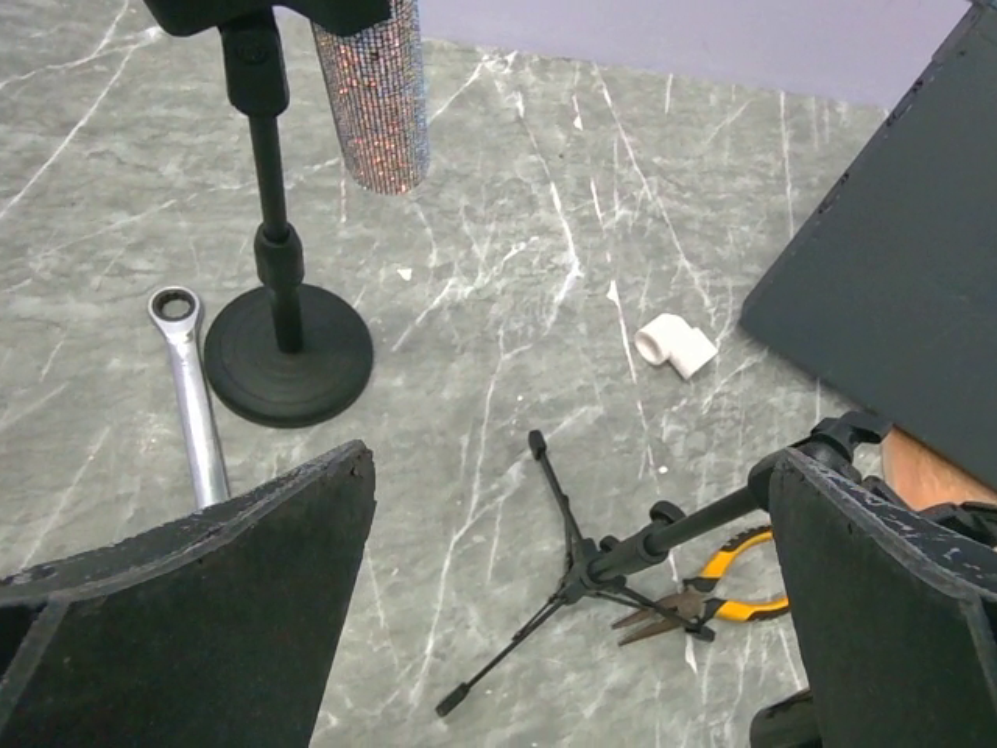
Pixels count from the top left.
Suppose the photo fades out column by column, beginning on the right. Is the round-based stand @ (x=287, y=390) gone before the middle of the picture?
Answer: No.
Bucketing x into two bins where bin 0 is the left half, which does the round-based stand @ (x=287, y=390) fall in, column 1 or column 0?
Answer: Column 0.
